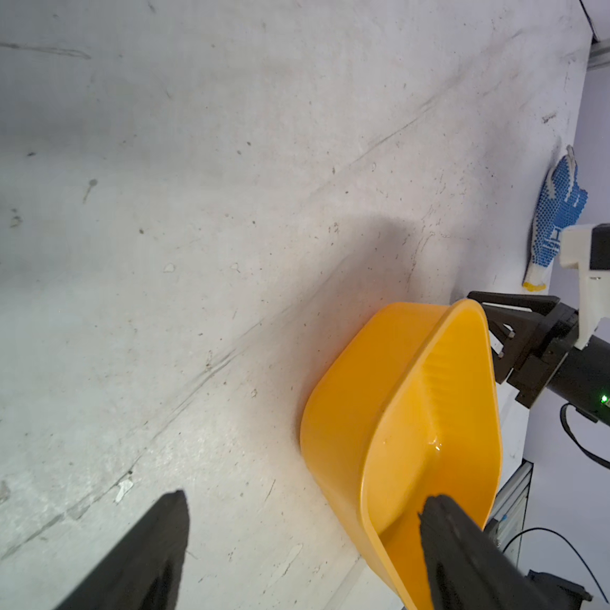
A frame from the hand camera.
<question>How far does the hand need to go straight ahead to be even with the shallow bright yellow plastic tub near column 401, row 441 (cm)? Number only.</question>
<answer>18.4</answer>
<question>do i go right to grab the shallow bright yellow plastic tub near column 401, row 441?</question>
<answer>Yes</answer>
